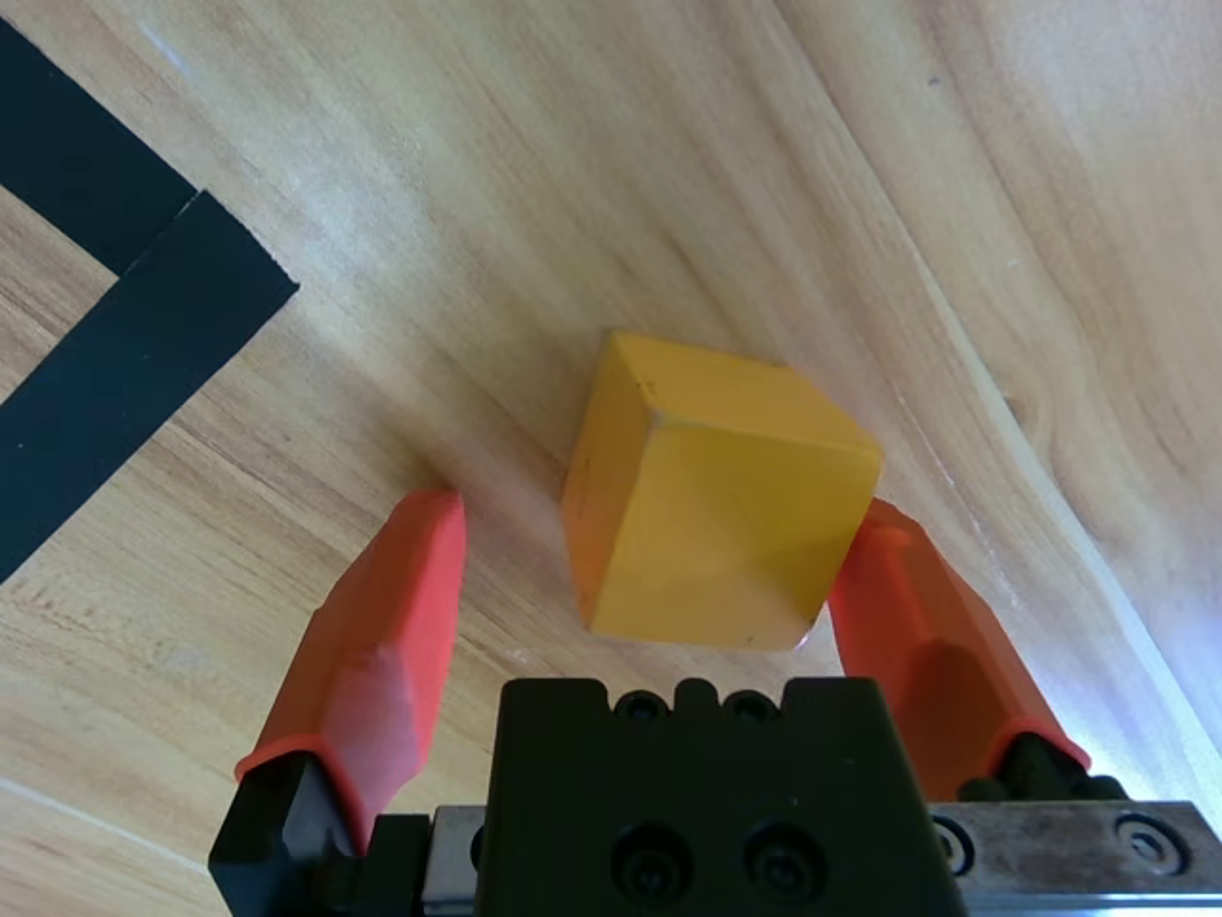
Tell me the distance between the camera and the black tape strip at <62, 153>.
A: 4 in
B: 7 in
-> A
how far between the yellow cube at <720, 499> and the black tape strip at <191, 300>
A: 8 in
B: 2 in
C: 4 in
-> C
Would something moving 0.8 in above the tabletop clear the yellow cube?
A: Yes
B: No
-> B
